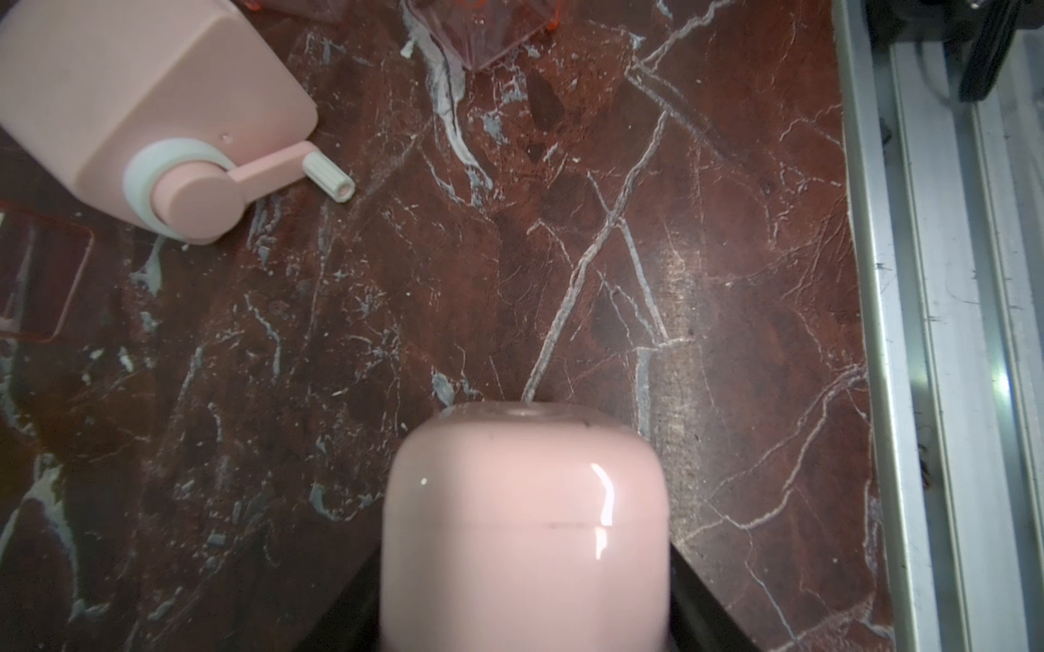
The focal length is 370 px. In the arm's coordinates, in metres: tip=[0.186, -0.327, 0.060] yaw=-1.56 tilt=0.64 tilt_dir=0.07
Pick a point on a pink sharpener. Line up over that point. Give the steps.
Pink sharpener: pixel (154, 102)
Where the gripper would land: (527, 483)
Gap right in the image: about -0.117 m
Gap up in the image: about 0.118 m
Image right, in the arm's axes = (cos(yaw), sin(yaw)) = (cos(-1.56), sin(-1.56)) = (0.011, -1.000)
Image up, in the arm's axes = (-sin(yaw), cos(yaw)) = (1.000, 0.011)
Move = gap right * image right + gap up * image up = -0.117 * (0.011, -1.000) + 0.118 * (1.000, 0.011) = (0.117, 0.118) m
Target = tip + move = (0.186, -0.327) + (0.117, 0.118) = (0.303, -0.209) m
Length of the move = sqrt(0.117^2 + 0.118^2) = 0.166 m
Lined up before moving (within 0.02 m)? 0.166 >= 0.02, so no
